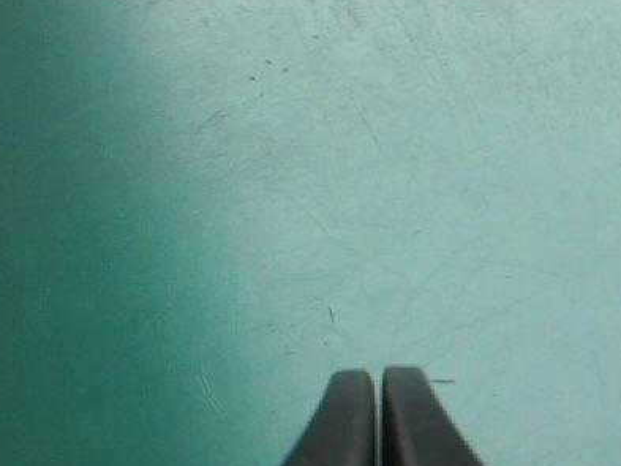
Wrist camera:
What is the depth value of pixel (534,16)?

407 millimeters

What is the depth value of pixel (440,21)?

410 millimeters

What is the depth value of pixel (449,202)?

342 millimeters

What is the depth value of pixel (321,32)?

410 millimeters

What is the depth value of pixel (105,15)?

426 millimeters

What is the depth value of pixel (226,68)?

398 millimeters

